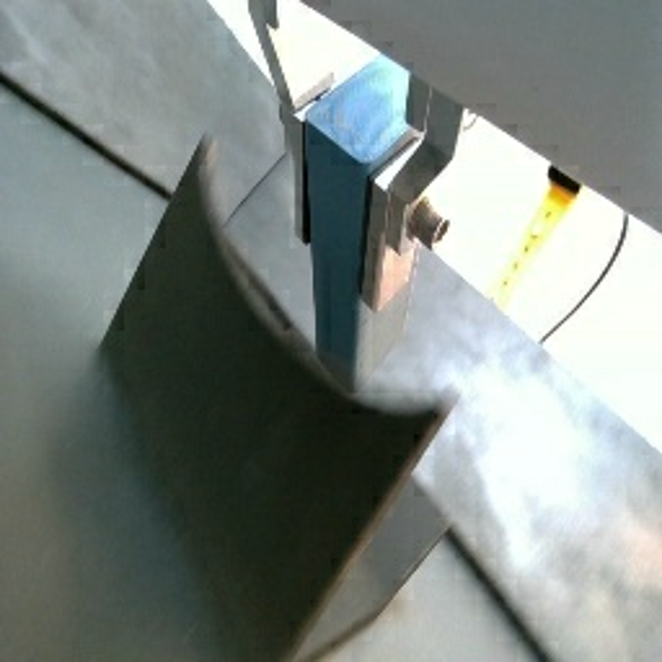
Question: Find the difference in distance from the camera, the spot at pixel [332, 611] versus the spot at pixel [272, 50]. Tell me briefly.
Answer: About 2.0 cm further away.

Question: From this vantage point, how far off is the spot at pixel [218, 316]? Tell me briefly.
Answer: 13.3 cm or so.

Question: Estimate the real-world distance between the spot at pixel [272, 50] and the spot at pixel [218, 316]. Tell me briefly.
Answer: Around 6.3 cm, point to point.

Question: quick q: the spot at pixel [159, 332] under 7 cm from the cam? (Y/N)
Answer: N.

